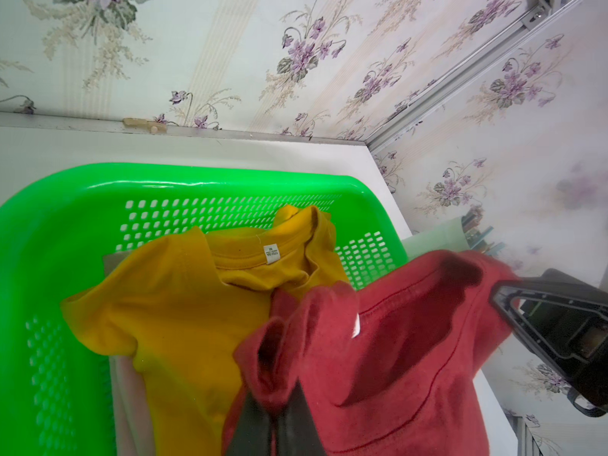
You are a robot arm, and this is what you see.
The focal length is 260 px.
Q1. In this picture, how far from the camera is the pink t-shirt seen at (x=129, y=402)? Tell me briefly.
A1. Maybe 14.6 cm.

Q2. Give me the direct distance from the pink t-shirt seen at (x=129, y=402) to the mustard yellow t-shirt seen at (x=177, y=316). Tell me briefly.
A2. Estimated: 5.2 cm.

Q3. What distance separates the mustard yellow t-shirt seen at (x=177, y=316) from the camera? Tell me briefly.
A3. The camera is 16.9 cm from the mustard yellow t-shirt seen at (x=177, y=316).

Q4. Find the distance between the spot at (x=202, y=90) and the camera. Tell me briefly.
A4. 29.6 cm or so.

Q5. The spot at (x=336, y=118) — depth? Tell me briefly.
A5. 54.2 cm from the camera.

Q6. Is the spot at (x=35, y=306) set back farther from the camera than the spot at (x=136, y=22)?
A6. No.

